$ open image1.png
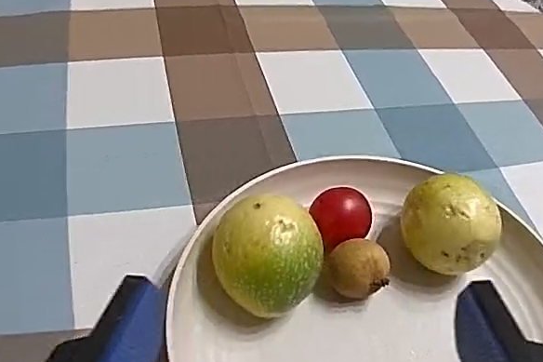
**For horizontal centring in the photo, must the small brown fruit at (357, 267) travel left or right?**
left

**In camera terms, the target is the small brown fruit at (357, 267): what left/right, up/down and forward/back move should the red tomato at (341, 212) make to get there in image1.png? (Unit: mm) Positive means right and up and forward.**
+6, -23, -17

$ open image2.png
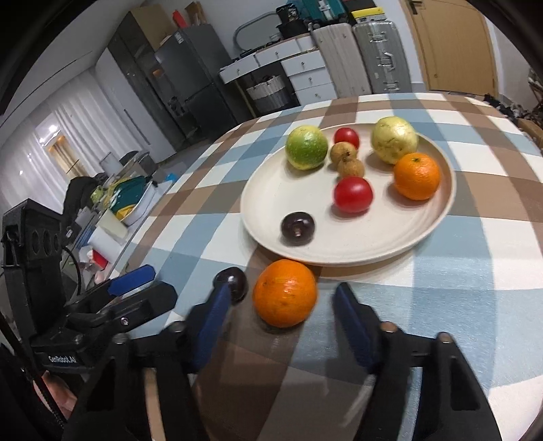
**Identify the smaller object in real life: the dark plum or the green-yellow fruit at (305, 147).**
dark plum

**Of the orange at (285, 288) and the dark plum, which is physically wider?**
orange

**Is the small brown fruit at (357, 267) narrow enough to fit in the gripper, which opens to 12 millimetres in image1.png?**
no

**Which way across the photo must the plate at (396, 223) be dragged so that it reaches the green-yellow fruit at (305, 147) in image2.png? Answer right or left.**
left

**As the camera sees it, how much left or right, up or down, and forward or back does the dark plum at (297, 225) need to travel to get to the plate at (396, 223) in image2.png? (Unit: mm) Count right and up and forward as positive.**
+76, +3, -10

